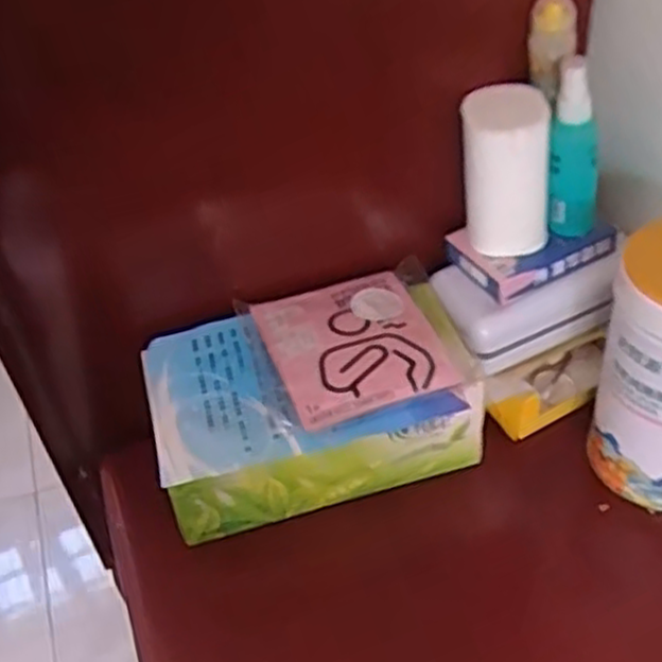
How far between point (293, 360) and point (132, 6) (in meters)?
0.25

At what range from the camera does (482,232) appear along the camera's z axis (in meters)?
0.61

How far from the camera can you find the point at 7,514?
4.738ft

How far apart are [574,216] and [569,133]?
0.227ft

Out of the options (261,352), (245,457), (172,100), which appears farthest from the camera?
(172,100)

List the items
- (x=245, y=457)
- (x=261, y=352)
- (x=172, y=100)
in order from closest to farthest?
(x=245, y=457)
(x=261, y=352)
(x=172, y=100)

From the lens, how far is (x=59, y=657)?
1449 mm

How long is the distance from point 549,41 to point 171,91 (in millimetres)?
313

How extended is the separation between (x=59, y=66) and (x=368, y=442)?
41.0 centimetres

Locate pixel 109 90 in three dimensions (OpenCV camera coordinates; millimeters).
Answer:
(-193, -210, 735)

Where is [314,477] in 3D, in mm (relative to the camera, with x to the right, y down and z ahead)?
(-12, 105, 591)

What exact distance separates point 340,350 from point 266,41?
0.686 feet

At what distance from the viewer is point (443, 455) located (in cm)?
61.5

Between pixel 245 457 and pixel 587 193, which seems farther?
pixel 587 193

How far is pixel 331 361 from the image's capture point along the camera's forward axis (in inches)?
22.54

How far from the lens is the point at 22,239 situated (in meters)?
1.12

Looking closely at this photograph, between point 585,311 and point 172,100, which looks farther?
point 172,100

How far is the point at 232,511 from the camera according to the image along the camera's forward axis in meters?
0.60

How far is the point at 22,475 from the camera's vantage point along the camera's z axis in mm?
1895

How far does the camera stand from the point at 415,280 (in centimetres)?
65.5

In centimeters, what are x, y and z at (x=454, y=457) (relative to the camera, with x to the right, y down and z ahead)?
(9.3, 9.5, 62.0)

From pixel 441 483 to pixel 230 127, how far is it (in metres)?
0.38

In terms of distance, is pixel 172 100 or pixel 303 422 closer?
pixel 303 422
